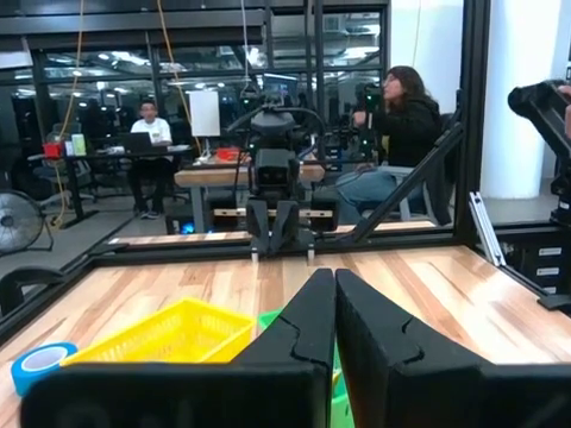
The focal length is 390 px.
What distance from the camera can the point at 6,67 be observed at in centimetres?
392.0

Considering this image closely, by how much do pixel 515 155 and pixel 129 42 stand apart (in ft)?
12.817

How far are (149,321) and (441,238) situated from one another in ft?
1.866

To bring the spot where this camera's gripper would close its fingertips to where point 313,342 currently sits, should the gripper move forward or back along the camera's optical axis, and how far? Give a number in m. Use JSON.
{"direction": "back", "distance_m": 0.045}

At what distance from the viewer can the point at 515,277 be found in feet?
1.941

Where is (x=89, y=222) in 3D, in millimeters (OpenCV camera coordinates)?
(-1977, 91, 3960)

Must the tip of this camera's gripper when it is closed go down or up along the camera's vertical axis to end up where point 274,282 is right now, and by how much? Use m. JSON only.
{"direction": "down", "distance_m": 0.092}

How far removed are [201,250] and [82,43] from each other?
4.051m

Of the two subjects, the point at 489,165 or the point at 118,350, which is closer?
the point at 118,350

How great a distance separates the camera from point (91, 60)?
4.024m

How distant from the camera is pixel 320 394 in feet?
0.120

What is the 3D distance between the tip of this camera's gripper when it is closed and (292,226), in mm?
435

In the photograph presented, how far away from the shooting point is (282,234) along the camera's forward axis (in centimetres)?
52.2

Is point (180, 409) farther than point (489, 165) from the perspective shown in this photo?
No

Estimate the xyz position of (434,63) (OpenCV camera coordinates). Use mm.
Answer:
(1543, -1553, 3915)

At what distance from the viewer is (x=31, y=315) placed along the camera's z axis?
1.818ft

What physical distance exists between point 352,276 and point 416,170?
26.35 inches

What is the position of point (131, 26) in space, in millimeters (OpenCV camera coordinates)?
(-1493, -1821, 3794)

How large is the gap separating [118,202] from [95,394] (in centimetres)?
471.3

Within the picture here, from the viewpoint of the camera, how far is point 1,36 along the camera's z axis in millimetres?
3897

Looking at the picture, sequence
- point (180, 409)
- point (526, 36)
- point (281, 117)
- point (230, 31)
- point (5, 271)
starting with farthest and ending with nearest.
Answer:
point (230, 31), point (526, 36), point (5, 271), point (281, 117), point (180, 409)

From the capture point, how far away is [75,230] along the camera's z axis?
3.790 meters

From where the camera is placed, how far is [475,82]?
677 mm

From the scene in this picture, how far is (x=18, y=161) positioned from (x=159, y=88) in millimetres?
1586

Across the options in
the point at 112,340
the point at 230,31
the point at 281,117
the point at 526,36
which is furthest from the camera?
the point at 230,31

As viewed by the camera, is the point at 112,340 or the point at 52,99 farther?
the point at 52,99

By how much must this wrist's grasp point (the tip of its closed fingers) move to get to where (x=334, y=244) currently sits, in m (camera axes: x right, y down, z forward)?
(0.082, 0.039, 0.637)
